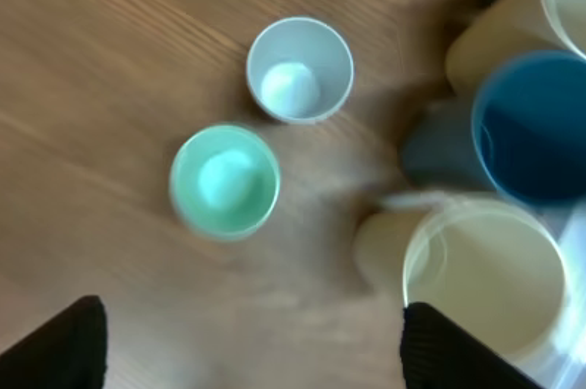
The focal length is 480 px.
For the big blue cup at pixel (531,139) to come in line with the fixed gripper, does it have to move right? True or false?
False.
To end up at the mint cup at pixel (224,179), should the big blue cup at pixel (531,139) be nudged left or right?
Left.
